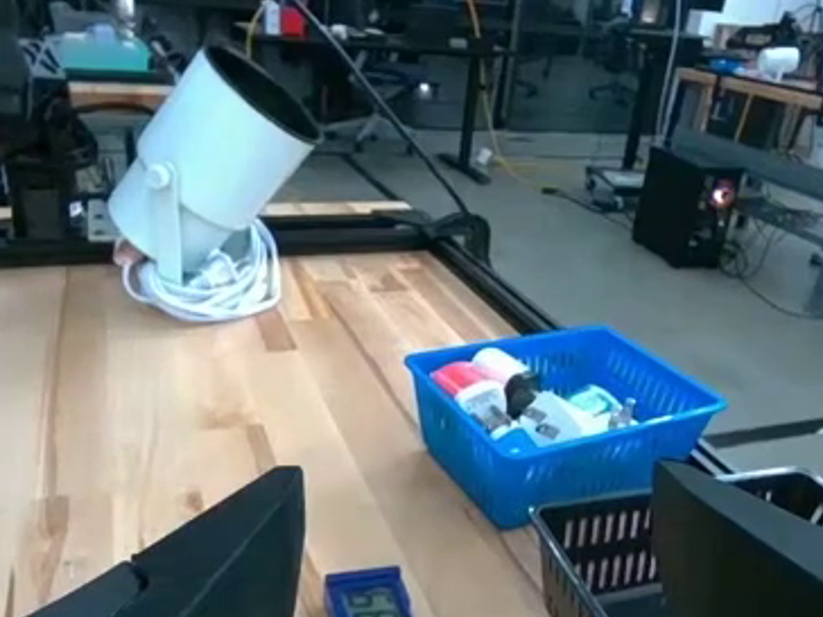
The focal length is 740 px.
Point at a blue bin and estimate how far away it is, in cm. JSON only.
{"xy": [579, 358], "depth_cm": 48.7}
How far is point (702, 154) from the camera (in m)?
3.445
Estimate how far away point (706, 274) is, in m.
3.452
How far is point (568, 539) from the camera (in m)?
0.328
